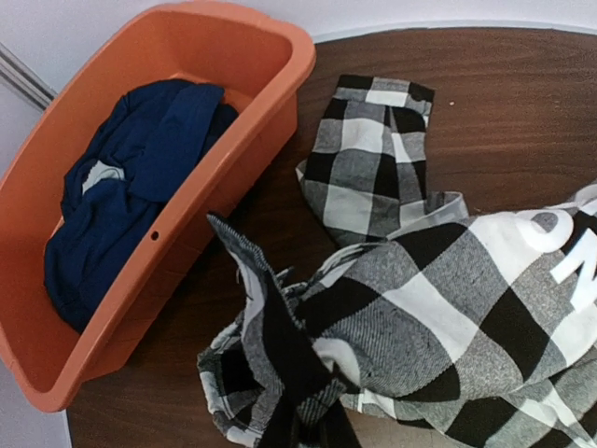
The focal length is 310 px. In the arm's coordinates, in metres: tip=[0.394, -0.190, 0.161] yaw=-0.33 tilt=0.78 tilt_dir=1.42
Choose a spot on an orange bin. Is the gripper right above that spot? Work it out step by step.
Orange bin: at (280, 56)
Spot straight below the gripper: (309, 396)
Gap right in the picture ≈ -0.036 m
Gap up in the picture ≈ 0.236 m
Picture right, in the arm's axes = (cos(yaw), sin(yaw)) = (cos(-0.33), sin(-0.33)) = (0.946, -0.324)
Picture up, in the arm's axes = (-sin(yaw), cos(yaw)) = (0.324, 0.946)
Move = gap right × picture right + gap up × picture up = -0.036 × (0.946, -0.324) + 0.236 × (0.324, 0.946) = (0.042, 0.235) m
Goal = tip + move = (0.394, -0.190) + (0.042, 0.235) = (0.436, 0.045) m
Length of the move = √(0.042² + 0.235²) = 0.239 m
Lined up (within 0.02 m)? 0.239 ≥ 0.02, so no
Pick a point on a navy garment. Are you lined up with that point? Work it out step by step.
Navy garment: at (131, 187)
Spot straight below the gripper: (309, 396)
Gap right in the picture ≈ -0.186 m
Gap up in the picture ≈ 0.146 m
Picture right, in the arm's axes = (cos(yaw), sin(yaw)) = (cos(-0.33), sin(-0.33)) = (0.946, -0.324)
Picture up, in the arm's axes = (-sin(yaw), cos(yaw)) = (0.324, 0.946)
Move = gap right × picture right + gap up × picture up = -0.186 × (0.946, -0.324) + 0.146 × (0.324, 0.946) = (-0.129, 0.198) m
Goal = tip + move = (0.394, -0.190) + (-0.129, 0.198) = (0.265, 0.008) m
Length of the move = √((-0.129)² + 0.198²) = 0.236 m
Lined up (within 0.02 m)? 0.236 ≥ 0.02, so no
